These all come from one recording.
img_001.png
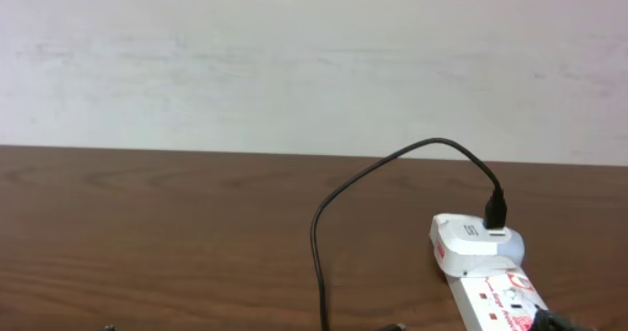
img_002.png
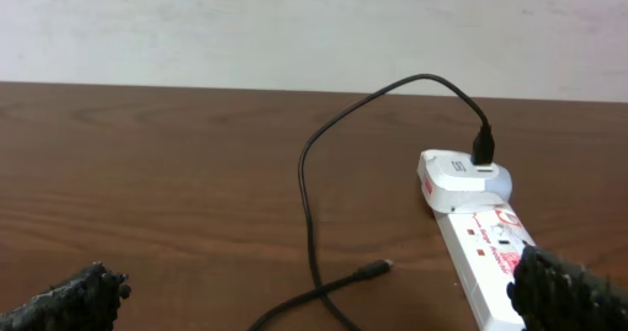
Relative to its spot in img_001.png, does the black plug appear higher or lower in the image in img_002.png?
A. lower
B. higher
B

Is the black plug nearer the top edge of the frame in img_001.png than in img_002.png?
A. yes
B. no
B

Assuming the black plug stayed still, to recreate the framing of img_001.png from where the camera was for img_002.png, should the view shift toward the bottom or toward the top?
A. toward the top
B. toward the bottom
A

